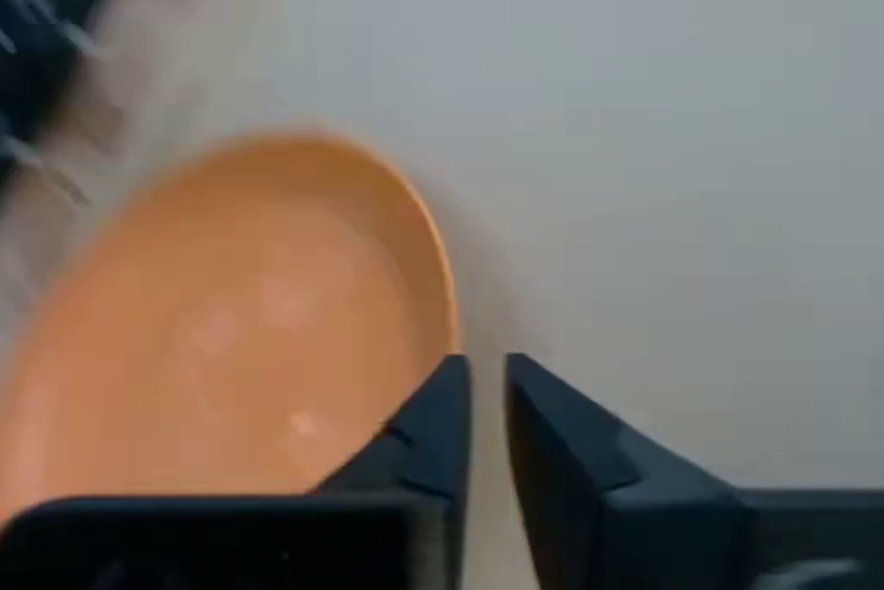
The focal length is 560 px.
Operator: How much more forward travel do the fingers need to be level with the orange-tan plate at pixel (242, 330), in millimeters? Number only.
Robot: 157
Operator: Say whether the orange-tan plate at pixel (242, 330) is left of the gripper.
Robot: yep
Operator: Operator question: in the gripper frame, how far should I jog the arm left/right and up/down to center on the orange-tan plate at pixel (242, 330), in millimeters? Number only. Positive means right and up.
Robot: [-109, -65]
